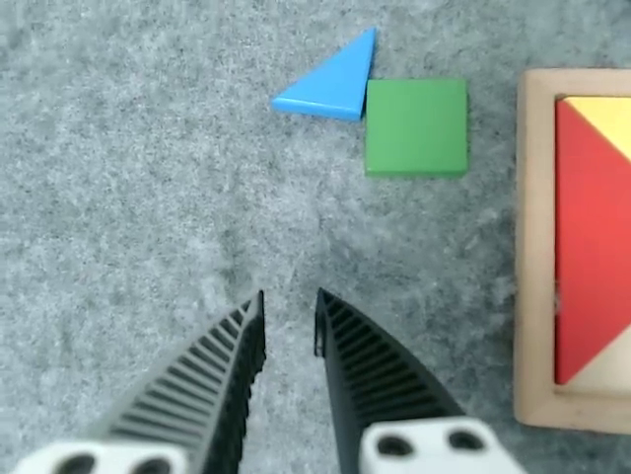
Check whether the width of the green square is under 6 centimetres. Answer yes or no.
Yes.
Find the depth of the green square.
13.9 centimetres.
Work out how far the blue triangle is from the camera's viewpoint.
14.3 centimetres, roughly.
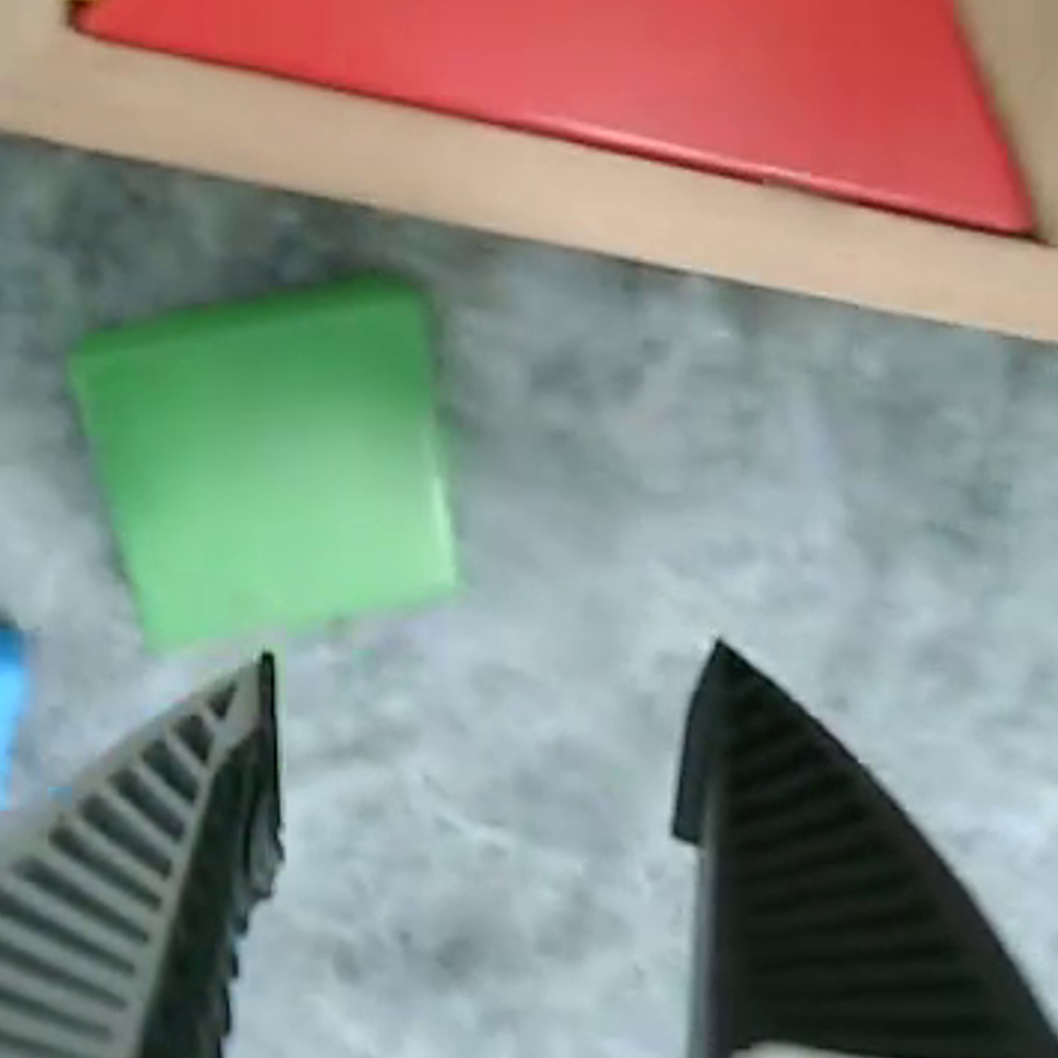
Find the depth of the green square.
13.6 centimetres.
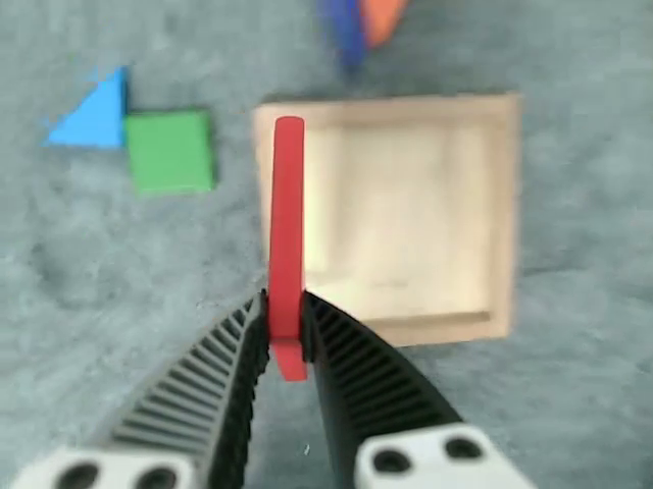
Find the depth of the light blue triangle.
19.4 centimetres.
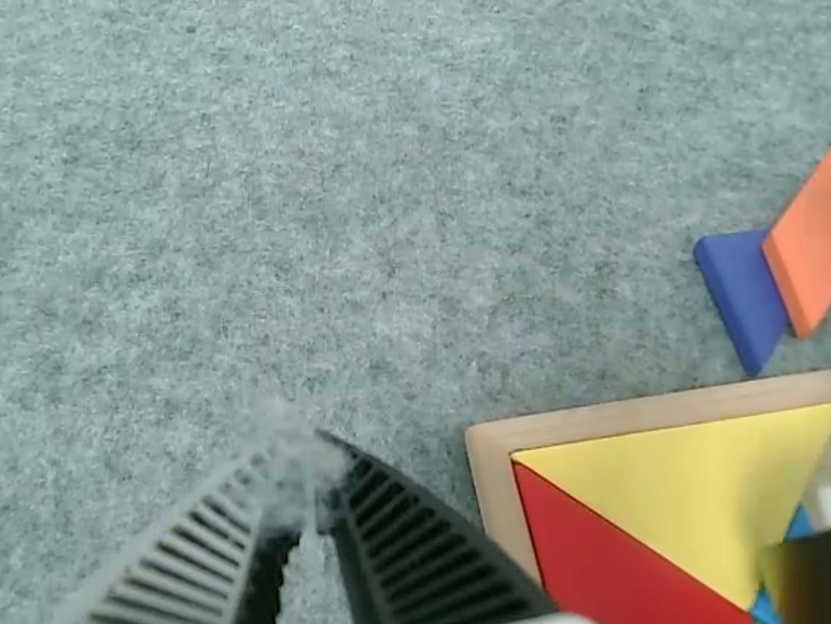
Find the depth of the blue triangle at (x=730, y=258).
20.4 centimetres.
